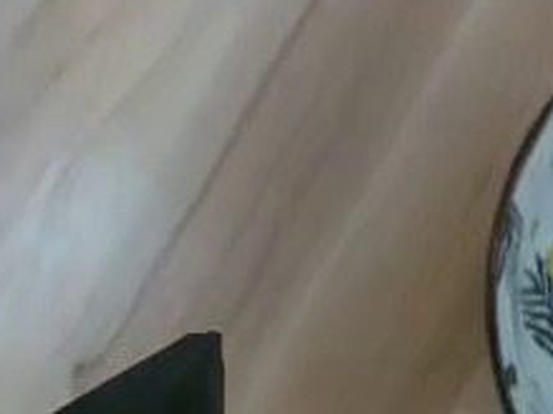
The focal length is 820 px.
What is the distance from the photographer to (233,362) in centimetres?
19.1

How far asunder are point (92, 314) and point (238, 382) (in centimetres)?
3.7

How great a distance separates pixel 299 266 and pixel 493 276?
6.3cm

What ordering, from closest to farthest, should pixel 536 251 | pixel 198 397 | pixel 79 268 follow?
pixel 198 397, pixel 536 251, pixel 79 268

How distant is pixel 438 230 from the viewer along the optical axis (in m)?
0.196

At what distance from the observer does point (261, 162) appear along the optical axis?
19.7 cm

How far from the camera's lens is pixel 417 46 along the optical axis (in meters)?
0.202

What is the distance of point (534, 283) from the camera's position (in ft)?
0.569

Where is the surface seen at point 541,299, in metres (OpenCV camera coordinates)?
(0.059, 0.021, 0.177)

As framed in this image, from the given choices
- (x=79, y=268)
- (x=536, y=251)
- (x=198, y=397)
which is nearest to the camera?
(x=198, y=397)

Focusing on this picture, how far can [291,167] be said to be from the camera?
19.7 cm

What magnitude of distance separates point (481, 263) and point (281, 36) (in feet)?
0.242

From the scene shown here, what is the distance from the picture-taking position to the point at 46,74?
199 mm

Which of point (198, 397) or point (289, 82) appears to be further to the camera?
point (289, 82)

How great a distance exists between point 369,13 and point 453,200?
5.1 cm

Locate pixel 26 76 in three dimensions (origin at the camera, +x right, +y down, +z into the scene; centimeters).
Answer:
(-5.7, -3.0, 19.9)

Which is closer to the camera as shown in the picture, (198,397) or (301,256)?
(198,397)

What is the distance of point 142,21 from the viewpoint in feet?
0.660

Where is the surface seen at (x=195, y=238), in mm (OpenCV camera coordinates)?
(-18, 8, 194)

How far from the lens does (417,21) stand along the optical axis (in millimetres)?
203

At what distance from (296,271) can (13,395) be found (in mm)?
69

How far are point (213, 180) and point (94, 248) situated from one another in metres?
0.031

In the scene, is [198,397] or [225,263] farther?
[225,263]
